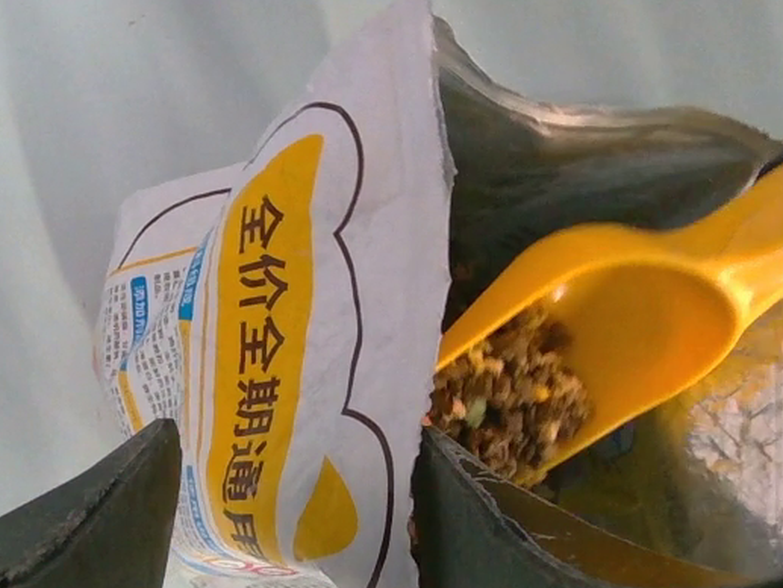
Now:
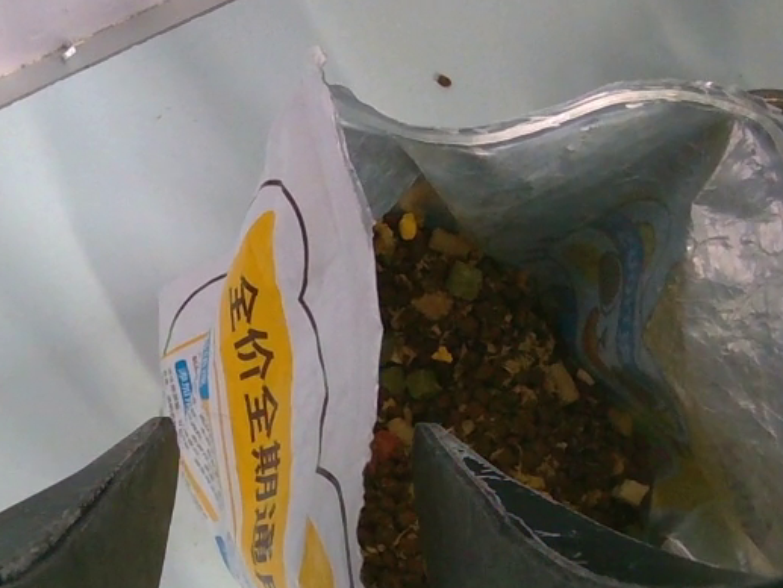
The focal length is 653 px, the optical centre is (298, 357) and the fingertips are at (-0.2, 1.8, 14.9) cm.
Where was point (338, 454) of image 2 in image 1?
[379, 399]
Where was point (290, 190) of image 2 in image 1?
[352, 117]
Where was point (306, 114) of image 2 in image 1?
[391, 41]
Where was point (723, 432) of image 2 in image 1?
[673, 444]
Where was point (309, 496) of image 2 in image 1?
[328, 437]
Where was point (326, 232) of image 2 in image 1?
[389, 170]
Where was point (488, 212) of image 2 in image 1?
[499, 193]
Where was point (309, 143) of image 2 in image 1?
[388, 73]
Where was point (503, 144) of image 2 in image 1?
[567, 130]
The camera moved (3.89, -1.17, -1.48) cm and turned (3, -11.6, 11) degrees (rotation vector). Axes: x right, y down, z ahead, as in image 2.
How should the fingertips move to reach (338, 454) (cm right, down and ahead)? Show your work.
In image 1: (379, 399)
Lens distortion: small
Corrected for the turn = (379, 399) rotated by (-3, 11.6, -11) degrees = (529, 406)
Shift in x = 529 - 338 = 191 px
Pixels from centre = 529 - 298 = 231 px
Depth = (focal length * move right - pixels from centre * move ahead) / shift = (653 * 3.89 - 231 * (-1.48)) / 191 = (2540.17 - (-341.88)) / 191 = 2882.05 / 191 = 15.1 cm
Right of the camera = (x - centre x) * depth / focal length = (338 - 298) * 15.1 / 653 = 0.9 cm
Down from the camera = (y - centre y) * depth / focal length = (454 - 357) * 15.1 / 653 = 2.2 cm
Offset = (right, down, depth) - fingertips = (0.9, 2.2, 15.1) - (-0.2, 1.8, 14.9) = (1.1, 0.4, 0.2) cm
Would the fingertips close on that exact spot? yes
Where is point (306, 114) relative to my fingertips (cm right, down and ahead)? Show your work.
In image 1: (391, 41)
Lens distortion: small
Corrected for the turn = (391, 41) rotated by (-3, 11.6, -11) degrees = (465, 46)
Shift in x = 465 - 306 = 159 px
Pixels from centre = 465 - 298 = 167 px
Depth = (focal length * move right - pixels from centre * move ahead) / shift = (653 * 3.89 - 167 * (-1.48)) / 159 = (2540.17 - (-247.16)) / 159 = 2787.33 / 159 = 17.5 cm
Right of the camera = (x - centre x) * depth / focal length = (306 - 298) * 17.5 / 653 = 0.2 cm
Down from the camera = (y - centre y) * depth / focal length = (114 - 357) * 17.5 / 653 = -6.5 cm
Offset = (right, down, depth) - fingertips = (0.2, -6.5, 17.5) - (-0.2, 1.8, 14.9) = (0.4, -8.3, 2.6) cm
Would the fingertips close on that exact spot? no
